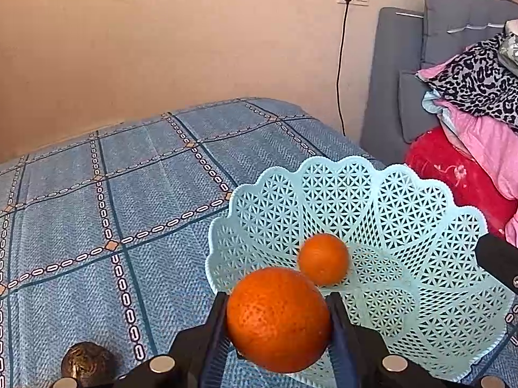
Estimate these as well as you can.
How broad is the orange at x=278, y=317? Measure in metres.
0.033 metres
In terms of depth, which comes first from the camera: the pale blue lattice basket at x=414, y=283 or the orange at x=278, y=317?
the orange
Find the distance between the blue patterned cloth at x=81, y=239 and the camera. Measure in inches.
11.1 inches
